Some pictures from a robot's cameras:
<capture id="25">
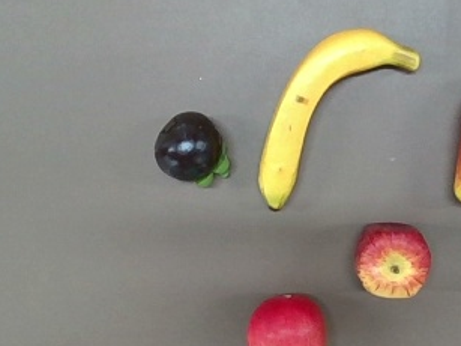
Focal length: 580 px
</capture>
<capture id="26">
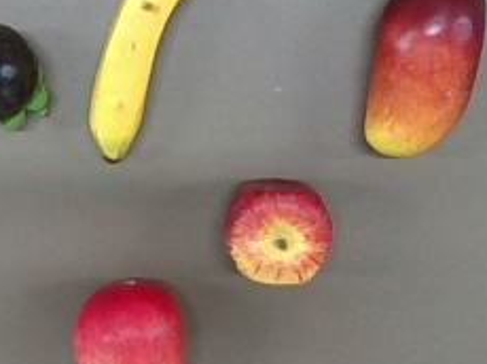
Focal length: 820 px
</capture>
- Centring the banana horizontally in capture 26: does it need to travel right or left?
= right
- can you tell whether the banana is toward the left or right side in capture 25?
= right
